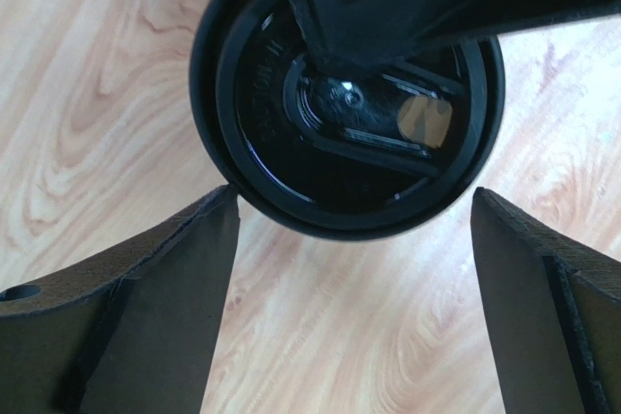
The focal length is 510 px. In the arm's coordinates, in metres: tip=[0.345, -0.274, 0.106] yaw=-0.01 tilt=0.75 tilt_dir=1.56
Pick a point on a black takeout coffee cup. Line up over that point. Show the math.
Black takeout coffee cup: pixel (262, 104)
Spot straight below the gripper: (355, 202)
Offset right in the picture ≈ -0.024 m
Offset up in the picture ≈ 0.030 m
Picture right, in the arm's axes = (cos(yaw), sin(yaw)) = (cos(-0.01), sin(-0.01)) = (1.000, -0.010)
Picture up, in the arm's axes = (-sin(yaw), cos(yaw)) = (0.010, 1.000)
Move = offset right × picture right + offset up × picture up = -0.024 × (1.000, -0.010) + 0.030 × (0.010, 1.000) = (-0.024, 0.030) m
Goal = tip + move = (0.345, -0.274) + (-0.024, 0.030) = (0.321, -0.244) m
Distance to move = √((-0.024)² + 0.030²) = 0.038 m
Lined up already (within 0.02 m)? 0.038 ≥ 0.02, so no
